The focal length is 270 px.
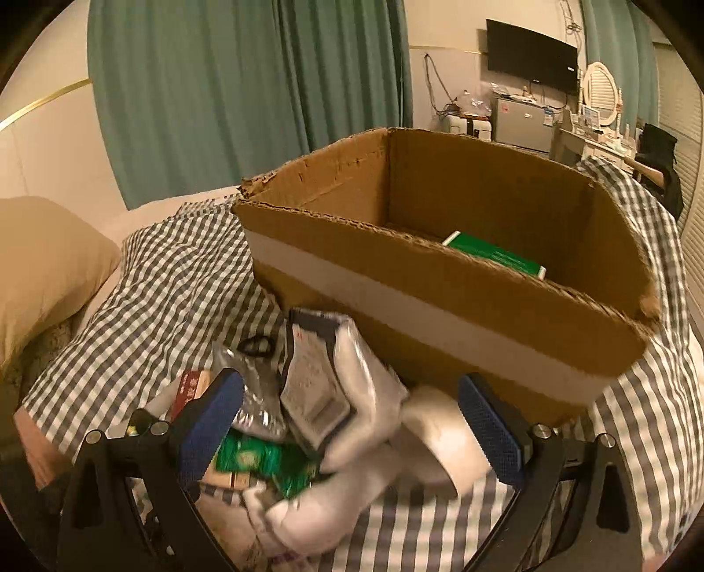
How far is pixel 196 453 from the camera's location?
63 mm

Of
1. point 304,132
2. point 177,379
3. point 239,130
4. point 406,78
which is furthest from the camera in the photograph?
point 304,132

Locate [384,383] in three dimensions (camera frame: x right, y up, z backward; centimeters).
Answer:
(1.5, -4.2, -12.2)

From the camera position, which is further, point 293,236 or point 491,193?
point 491,193

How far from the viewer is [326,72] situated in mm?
1526

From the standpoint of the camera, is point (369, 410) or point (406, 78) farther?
point (406, 78)

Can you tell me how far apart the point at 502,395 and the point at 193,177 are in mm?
1352

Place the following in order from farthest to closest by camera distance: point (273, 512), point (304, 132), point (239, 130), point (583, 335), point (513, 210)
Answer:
point (304, 132)
point (239, 130)
point (513, 210)
point (273, 512)
point (583, 335)

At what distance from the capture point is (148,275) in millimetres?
329

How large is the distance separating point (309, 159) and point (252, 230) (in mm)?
94

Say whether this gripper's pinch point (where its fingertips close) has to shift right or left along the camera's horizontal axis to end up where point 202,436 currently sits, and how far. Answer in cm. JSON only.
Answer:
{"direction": "left", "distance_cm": 4.9}

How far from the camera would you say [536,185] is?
229 mm

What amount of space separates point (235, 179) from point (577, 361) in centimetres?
159.1

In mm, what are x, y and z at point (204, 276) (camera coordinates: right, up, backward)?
(-221, 27, -364)

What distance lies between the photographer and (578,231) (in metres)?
0.216

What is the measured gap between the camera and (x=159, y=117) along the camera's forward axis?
28.28 inches

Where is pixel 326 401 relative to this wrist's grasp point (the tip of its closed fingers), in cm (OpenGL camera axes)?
(-1.6, -2.3, -1.6)

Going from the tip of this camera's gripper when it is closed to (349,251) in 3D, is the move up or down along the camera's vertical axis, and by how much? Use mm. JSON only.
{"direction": "up", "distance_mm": 58}

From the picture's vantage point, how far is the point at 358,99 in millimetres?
1663

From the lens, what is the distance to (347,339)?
0.120 meters

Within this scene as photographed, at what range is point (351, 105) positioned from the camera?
1.706 meters

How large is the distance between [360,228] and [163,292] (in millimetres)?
350

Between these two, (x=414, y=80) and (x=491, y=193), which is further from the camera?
(x=414, y=80)

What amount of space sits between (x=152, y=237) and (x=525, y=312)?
53.0 cm

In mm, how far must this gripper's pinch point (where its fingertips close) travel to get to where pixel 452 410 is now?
60

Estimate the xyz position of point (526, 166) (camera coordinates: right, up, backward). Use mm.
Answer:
(188, 139, -226)

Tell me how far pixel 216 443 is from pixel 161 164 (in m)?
1.206
